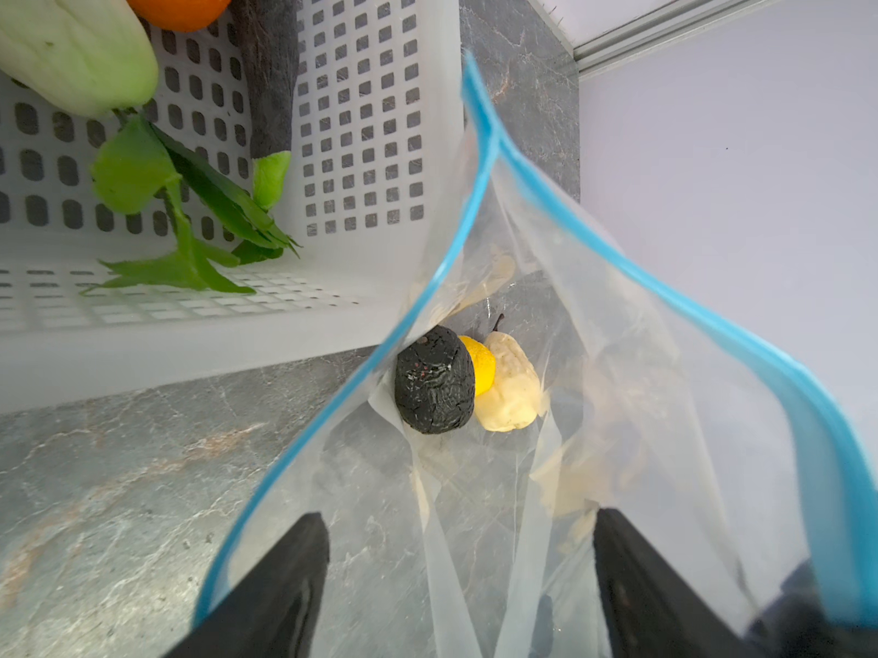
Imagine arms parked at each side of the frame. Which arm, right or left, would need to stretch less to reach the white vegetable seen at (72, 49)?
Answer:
left
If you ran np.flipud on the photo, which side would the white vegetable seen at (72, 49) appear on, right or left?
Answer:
left
